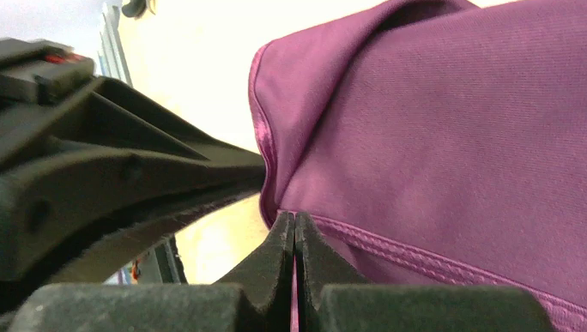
Depth of the spot at [41, 54] from the viewer, in cm?
13 centimeters
If I'm looking through this camera, how far away is the spot at [4, 261], in cm?
7 centimeters
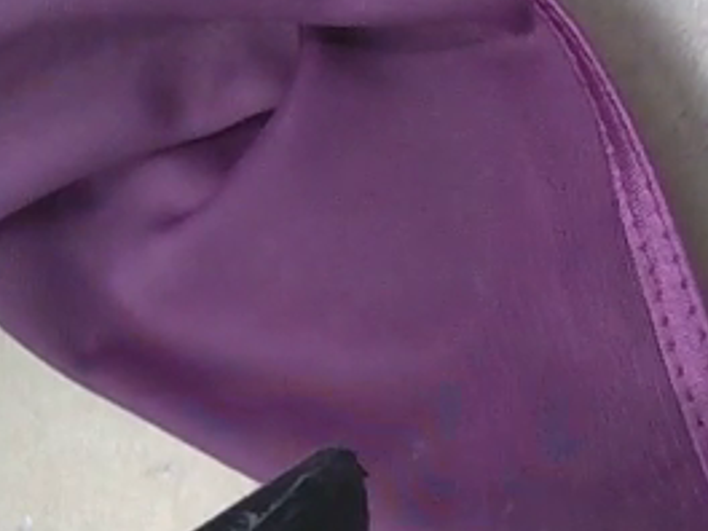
Depth of the spot at [41, 301] from the viewer, in cm?
22 centimeters
If I'm looking through this camera, how far away is the spot at [186, 304], in cm?
21 centimeters
